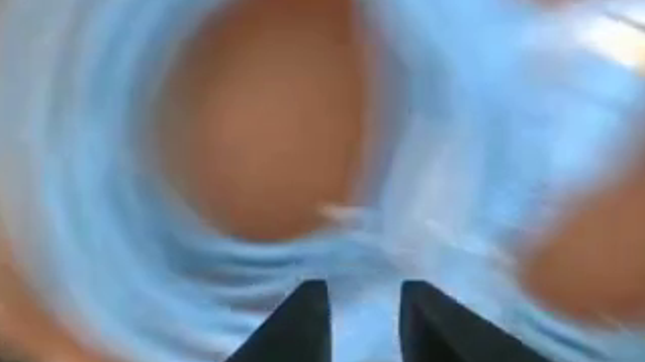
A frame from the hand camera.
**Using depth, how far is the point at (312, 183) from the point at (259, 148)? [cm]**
Approximately 2.4 centimetres.

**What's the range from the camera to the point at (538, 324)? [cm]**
The point at (538, 324) sits about 22.0 centimetres away.

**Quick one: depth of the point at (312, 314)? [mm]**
91 millimetres from the camera.

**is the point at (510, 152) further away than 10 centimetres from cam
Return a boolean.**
true

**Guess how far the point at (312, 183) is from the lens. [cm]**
Around 24.3 centimetres.

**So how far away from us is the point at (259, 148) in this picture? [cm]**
The camera is 24.4 centimetres from the point at (259, 148).

